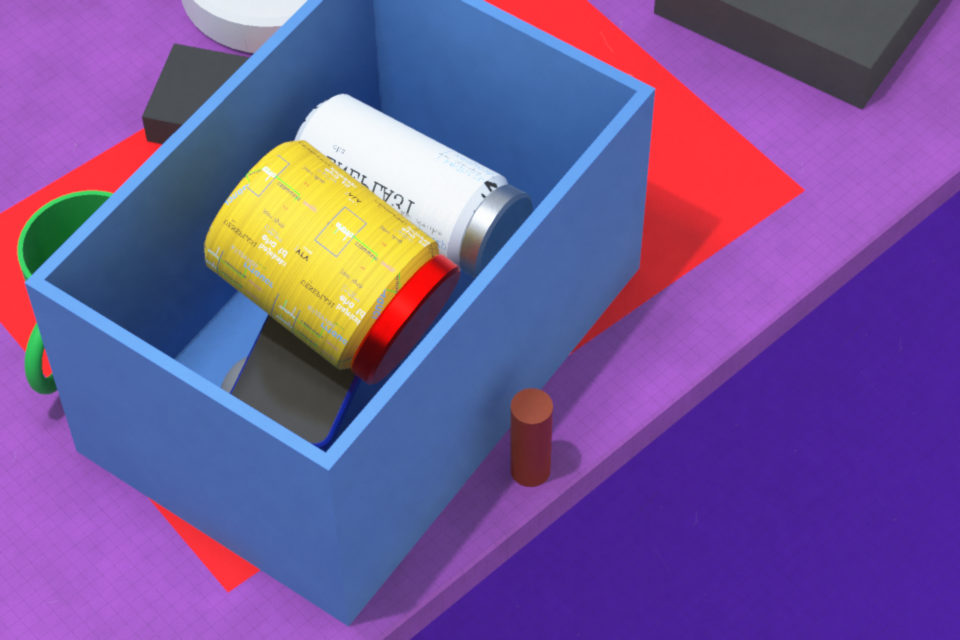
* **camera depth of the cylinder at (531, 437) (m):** 1.22
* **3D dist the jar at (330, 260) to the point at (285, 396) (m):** 0.10
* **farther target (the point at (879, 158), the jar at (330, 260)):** point at (879, 158)
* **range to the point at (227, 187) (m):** 1.27
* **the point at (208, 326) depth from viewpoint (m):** 1.33
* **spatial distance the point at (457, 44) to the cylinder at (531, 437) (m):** 0.24
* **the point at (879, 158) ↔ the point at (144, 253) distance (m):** 0.48
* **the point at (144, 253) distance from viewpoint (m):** 1.22
